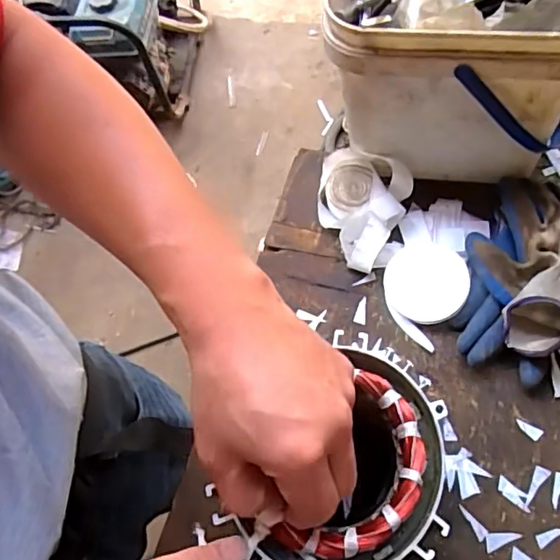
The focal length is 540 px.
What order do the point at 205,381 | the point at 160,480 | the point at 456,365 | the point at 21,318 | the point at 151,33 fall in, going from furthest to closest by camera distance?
the point at 151,33
the point at 160,480
the point at 456,365
the point at 21,318
the point at 205,381

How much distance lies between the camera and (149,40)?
1495mm

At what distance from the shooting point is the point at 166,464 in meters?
0.574

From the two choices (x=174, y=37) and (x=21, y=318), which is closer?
(x=21, y=318)

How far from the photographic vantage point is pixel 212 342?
0.276 metres

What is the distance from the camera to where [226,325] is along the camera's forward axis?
0.911ft

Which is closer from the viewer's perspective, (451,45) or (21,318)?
(451,45)

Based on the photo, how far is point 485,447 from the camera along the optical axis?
437mm

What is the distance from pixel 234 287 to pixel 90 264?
1238mm

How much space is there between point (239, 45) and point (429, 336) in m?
1.547

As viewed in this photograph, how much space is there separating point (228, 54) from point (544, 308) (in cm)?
159.7

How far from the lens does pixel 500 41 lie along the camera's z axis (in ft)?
1.131

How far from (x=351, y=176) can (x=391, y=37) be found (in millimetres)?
175

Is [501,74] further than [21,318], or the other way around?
[21,318]

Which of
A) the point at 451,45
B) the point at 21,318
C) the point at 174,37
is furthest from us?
the point at 174,37

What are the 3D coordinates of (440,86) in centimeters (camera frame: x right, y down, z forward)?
(12.1, -14.6, 38.9)

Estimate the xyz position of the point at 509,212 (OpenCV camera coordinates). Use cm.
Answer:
(20.4, -6.0, 46.0)

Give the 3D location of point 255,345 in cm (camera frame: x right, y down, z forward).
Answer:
(-1.1, 3.2, 27.8)

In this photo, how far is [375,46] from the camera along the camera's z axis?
370mm

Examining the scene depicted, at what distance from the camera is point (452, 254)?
1.589 ft

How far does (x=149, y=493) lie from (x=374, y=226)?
0.313m

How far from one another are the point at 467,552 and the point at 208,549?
0.720ft

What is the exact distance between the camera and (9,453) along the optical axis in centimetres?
31.9
